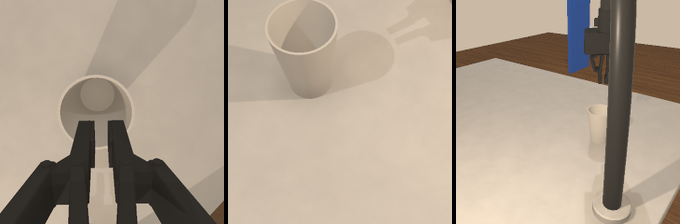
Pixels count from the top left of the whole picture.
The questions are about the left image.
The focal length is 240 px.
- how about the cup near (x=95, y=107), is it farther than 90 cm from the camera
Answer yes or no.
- no
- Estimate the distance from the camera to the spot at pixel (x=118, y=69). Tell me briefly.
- Depth: 35.4 cm.
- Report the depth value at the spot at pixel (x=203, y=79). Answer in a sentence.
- I'd estimate 36.4 cm.
